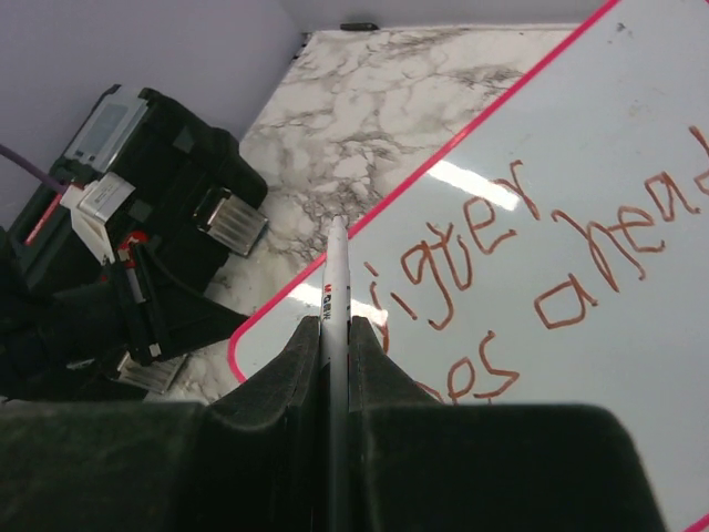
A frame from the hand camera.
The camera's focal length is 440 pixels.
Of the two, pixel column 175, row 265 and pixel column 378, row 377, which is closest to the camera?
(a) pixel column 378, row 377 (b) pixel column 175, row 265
(a)
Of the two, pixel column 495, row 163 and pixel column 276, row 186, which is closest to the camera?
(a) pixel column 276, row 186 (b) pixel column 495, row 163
(b)
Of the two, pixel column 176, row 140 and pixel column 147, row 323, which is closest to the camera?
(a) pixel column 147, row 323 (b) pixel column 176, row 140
(a)
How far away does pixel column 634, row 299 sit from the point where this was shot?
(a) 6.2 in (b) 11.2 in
(b)
